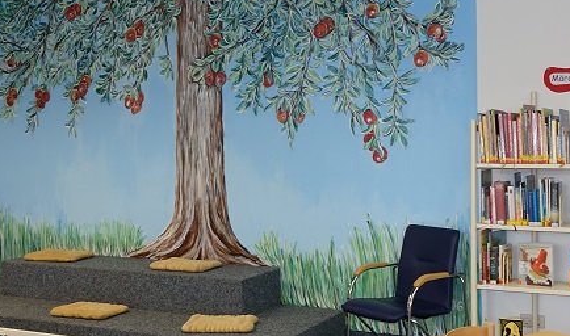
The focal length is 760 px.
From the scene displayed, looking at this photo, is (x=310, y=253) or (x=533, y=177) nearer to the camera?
(x=533, y=177)

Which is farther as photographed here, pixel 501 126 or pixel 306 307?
pixel 306 307

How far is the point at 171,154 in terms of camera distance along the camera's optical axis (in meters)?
6.57

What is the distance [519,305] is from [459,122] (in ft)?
4.48

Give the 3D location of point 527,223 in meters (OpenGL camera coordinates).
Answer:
(1.59, -0.37, -4.87)

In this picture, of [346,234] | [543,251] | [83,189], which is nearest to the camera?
[543,251]

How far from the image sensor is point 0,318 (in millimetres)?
5952

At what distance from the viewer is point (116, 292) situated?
6167 millimetres

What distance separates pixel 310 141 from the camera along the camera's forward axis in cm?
596

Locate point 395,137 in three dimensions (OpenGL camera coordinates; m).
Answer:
(0.83, 0.23, -5.61)

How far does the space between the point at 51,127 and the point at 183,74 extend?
1.55 metres

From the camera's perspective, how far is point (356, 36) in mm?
5722

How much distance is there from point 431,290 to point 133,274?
2389 millimetres

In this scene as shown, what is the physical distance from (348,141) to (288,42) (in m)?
0.92

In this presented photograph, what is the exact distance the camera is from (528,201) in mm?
4880

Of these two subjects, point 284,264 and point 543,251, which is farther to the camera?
point 284,264

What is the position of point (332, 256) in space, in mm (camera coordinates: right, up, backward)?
(377, -692, -5897)

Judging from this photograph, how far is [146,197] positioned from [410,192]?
2417 millimetres

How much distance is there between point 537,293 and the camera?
16.0ft

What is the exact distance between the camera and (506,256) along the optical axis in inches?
197

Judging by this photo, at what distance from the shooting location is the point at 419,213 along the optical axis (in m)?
5.56

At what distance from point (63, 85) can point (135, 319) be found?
2545 mm

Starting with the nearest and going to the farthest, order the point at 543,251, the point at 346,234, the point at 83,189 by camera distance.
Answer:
the point at 543,251
the point at 346,234
the point at 83,189
